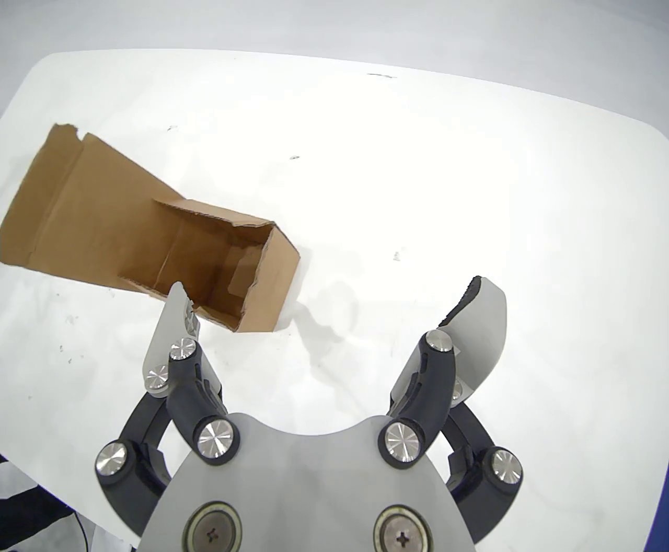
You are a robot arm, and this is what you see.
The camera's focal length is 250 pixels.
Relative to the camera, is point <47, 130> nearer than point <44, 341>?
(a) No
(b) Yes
a
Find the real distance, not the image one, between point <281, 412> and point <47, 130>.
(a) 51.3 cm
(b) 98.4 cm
a
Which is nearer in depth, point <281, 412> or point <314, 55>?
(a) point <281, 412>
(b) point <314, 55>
a
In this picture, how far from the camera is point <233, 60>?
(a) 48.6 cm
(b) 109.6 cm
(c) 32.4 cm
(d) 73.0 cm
c
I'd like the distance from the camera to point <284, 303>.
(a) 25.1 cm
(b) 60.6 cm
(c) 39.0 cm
a
